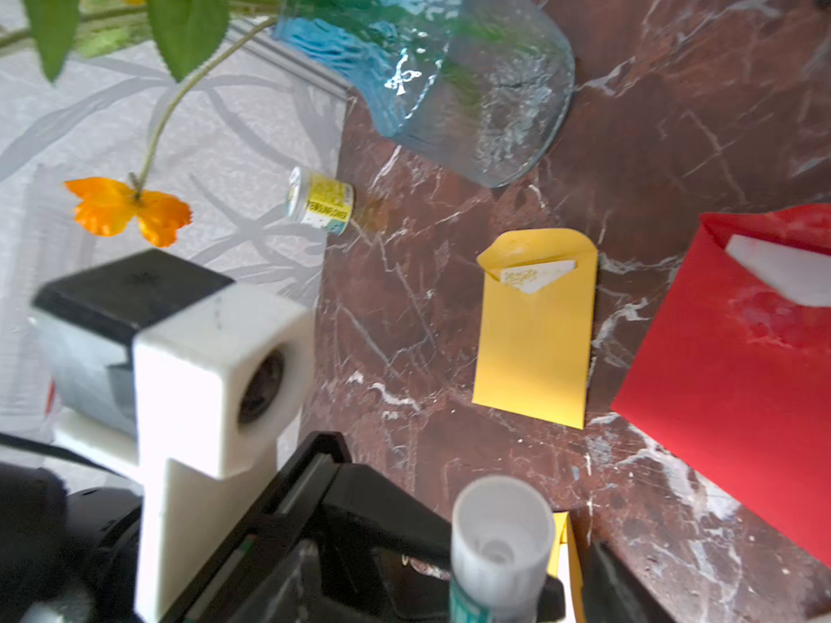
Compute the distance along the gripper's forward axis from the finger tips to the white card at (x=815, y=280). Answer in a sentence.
Moving straight along its axis, the tool tip reaches the level of the white card at (x=815, y=280) after 10.0 cm.
